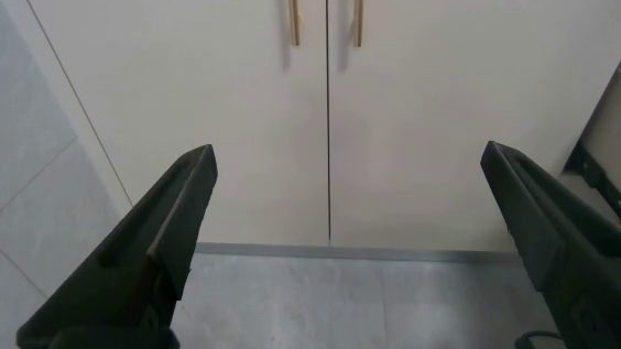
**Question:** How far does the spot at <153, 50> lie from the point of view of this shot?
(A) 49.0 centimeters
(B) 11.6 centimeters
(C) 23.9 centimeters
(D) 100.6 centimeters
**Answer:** A

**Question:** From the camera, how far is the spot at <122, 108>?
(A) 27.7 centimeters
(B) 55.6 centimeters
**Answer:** B

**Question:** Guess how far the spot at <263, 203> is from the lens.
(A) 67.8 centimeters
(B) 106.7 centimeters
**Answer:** A

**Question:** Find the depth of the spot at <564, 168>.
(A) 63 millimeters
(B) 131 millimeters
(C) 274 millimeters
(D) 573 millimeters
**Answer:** D

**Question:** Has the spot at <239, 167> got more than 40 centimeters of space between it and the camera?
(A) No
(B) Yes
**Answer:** B

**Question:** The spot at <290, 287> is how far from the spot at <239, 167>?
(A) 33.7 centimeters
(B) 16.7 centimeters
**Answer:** A

